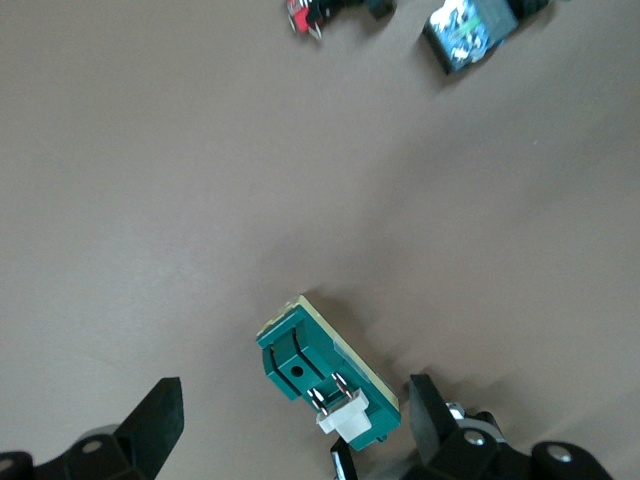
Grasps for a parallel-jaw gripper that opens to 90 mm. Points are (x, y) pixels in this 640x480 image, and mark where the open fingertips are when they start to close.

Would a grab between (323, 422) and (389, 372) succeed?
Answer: Yes

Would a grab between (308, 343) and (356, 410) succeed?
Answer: No

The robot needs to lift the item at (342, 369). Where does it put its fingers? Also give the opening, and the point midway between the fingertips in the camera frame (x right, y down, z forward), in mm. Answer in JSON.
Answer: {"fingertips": [[297, 409], [366, 335]], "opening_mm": 87, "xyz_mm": [6, 102, 296]}

